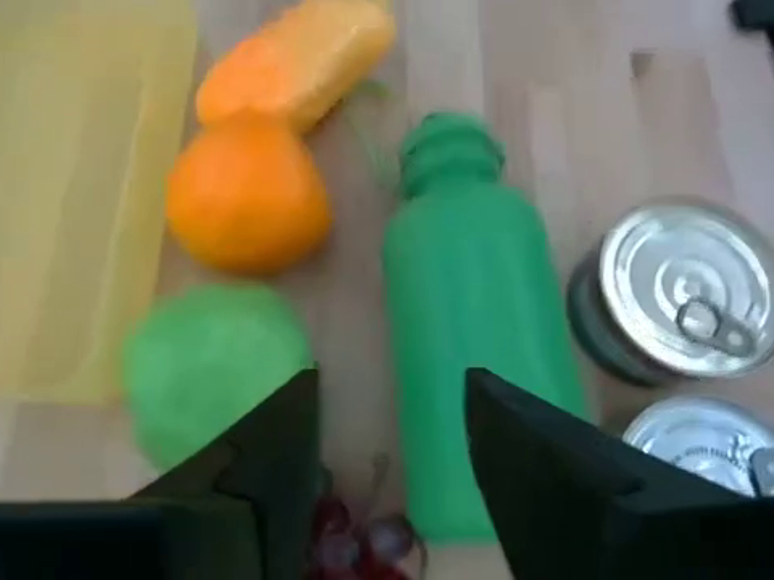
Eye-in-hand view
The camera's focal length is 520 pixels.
side offset from the fingertips to the bottle @ (471, 306) (cm) ... right by 4
the bottle @ (471, 306) along-axis offset from the fingertips (cm) ... 9
